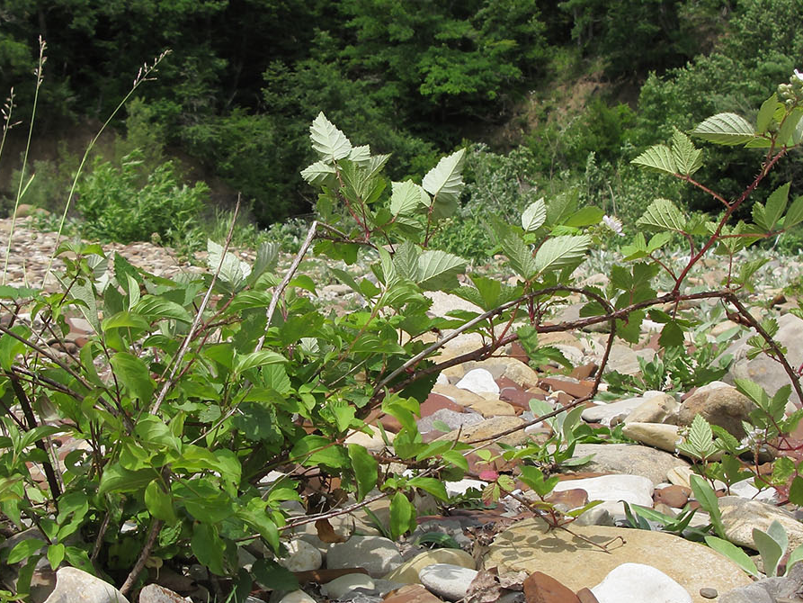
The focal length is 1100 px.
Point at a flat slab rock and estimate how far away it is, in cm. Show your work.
Location: (600, 562)
Edge pixels: (491, 544), (751, 580)
Size in pixels = √((751 − 491)² + (580 − 544)²) = 262 px
Physical size ≈ 24.9 cm
Distance from the camera = focal length × physical size ÷ size in pixels = 1100 × 24.9 ÷ 262 = 104.5 cm
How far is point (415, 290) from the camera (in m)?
0.931
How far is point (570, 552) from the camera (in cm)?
105.3
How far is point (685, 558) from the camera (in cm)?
102.4
